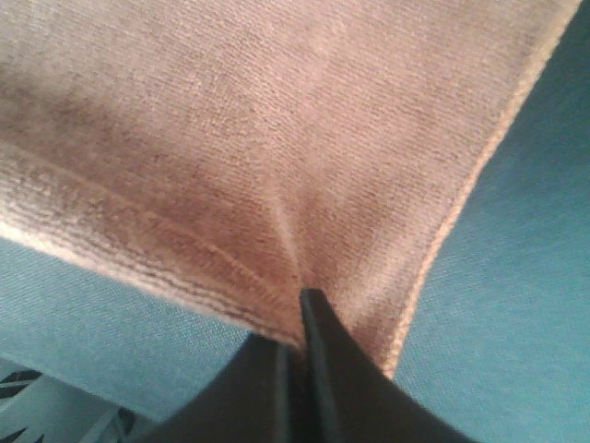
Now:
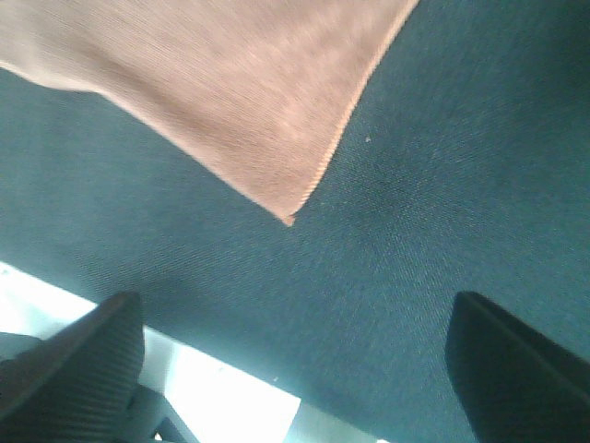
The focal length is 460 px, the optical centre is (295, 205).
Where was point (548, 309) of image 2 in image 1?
out of view
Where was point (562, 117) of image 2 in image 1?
out of view
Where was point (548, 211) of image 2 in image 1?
out of view
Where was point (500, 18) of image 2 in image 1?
out of view
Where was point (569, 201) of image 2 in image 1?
out of view
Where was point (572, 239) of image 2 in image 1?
out of view
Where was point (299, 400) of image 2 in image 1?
out of view
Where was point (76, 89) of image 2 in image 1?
out of view
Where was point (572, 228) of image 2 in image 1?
out of view
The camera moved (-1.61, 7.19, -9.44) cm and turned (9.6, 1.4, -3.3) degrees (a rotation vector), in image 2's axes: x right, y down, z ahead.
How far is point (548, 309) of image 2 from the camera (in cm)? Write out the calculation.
Same point in image 1: out of view, so can't triangulate
Depth ≈ 28.9 cm
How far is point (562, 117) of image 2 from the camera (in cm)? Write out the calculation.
Same point in image 1: out of view, so can't triangulate
Depth ≈ 25.6 cm
